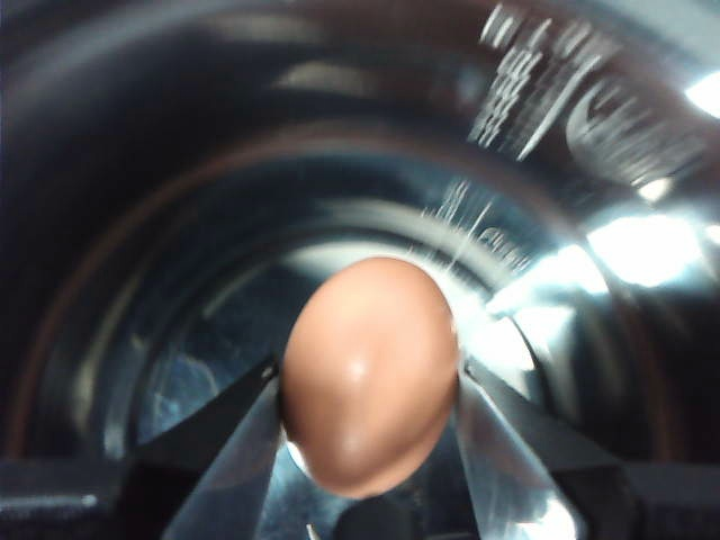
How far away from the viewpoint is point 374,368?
10.3cm

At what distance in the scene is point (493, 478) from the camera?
10.0 cm

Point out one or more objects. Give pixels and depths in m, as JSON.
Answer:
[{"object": "reddish-brown egg", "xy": [366, 350], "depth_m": 0.105}, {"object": "shiny steel bowl", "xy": [170, 203], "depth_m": 0.167}]

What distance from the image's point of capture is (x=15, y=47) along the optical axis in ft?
0.352

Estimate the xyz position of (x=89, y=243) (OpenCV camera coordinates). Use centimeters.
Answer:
(-8.5, -0.8, 15.5)

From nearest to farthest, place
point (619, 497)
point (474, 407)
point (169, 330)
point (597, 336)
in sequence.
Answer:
point (619, 497) → point (474, 407) → point (597, 336) → point (169, 330)

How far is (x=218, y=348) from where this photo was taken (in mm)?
191

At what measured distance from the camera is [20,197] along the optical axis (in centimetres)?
12.8

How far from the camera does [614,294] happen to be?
0.147 m

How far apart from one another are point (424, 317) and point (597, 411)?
83mm

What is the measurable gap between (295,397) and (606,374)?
0.101 metres

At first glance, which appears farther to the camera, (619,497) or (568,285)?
(568,285)

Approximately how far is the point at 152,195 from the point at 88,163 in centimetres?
2.4

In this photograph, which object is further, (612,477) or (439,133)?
(439,133)

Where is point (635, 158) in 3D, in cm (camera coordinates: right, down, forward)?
(6.4, -2.7, 12.3)

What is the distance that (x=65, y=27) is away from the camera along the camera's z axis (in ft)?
0.365

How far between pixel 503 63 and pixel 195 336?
0.139m

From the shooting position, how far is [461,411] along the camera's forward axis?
0.386 ft
